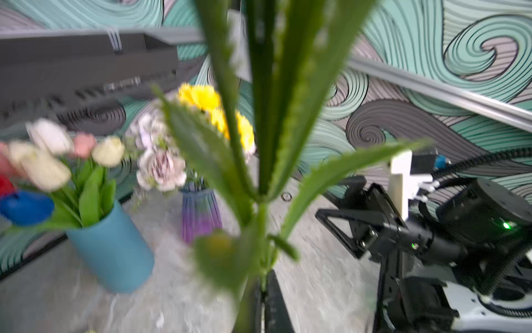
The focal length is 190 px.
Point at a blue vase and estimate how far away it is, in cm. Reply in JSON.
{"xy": [115, 252], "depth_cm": 32.6}
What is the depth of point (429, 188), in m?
0.218
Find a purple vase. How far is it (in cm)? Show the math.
Position in the image: (202, 219)
Edge pixels: (182, 217), (219, 213)
Size in pixels = √((219 − 182)² + (217 − 213)²) = 37 px
Physical size ≈ 8.6 cm
Distance from the camera = focal length × physical size / size in pixels = 190 × 8.6 / 37 = 44.2 cm
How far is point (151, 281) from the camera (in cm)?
43.0
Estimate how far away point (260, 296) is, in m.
0.075
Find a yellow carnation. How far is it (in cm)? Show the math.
Position in the image: (200, 96)
Edge pixels: (198, 108), (200, 85)
Size in pixels = √((200 − 198)² + (108 − 85)²) = 23 px
Physical size ≈ 3.5 cm
Distance from the camera = focal length × physical size / size in pixels = 190 × 3.5 / 23 = 28.9 cm
